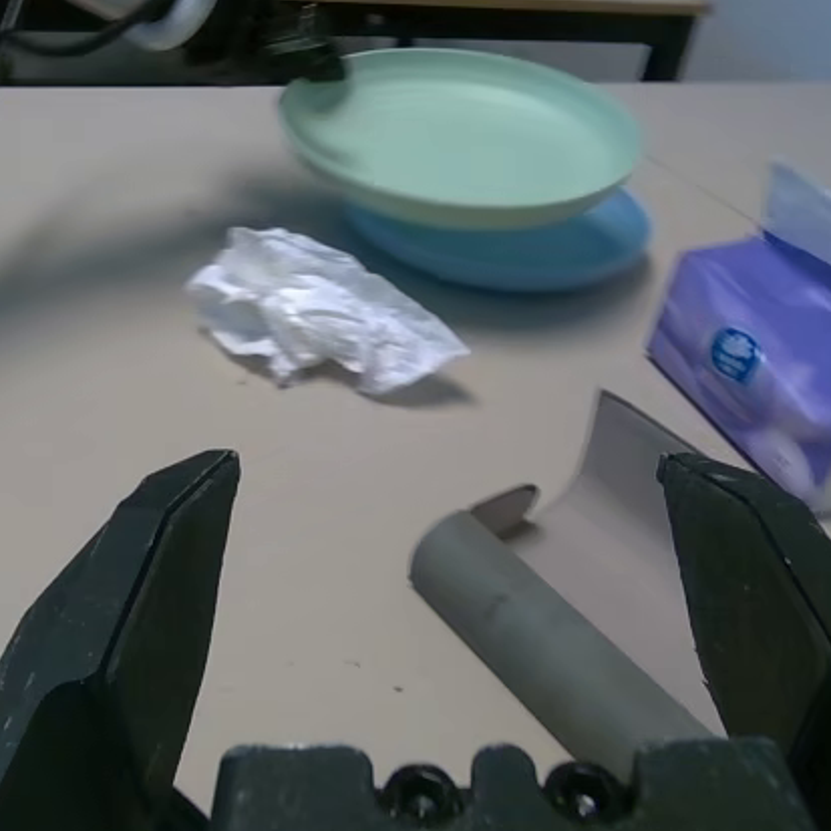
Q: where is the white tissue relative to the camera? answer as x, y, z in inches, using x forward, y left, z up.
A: (13.3, 1.5, 1.8)
